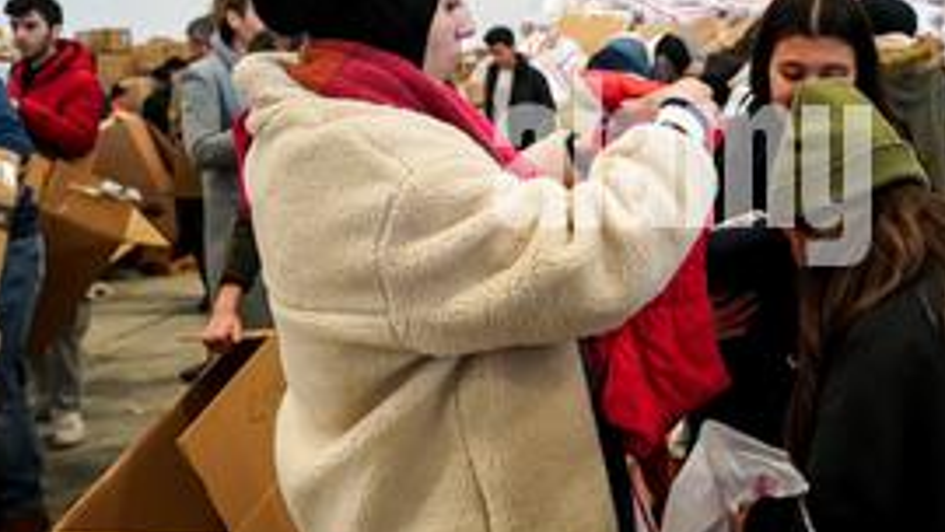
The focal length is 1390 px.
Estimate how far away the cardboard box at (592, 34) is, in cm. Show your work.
Edge pixels: (557, 28), (625, 29)
Real size: about 38.0 cm
Size in the image = sqrt((625 - 557)^2 + (29 - 28)^2) = 68 px
Distance from the camera = focal length * real size / size in the image = 1390 * 38.0 / 68 = 776.8 cm
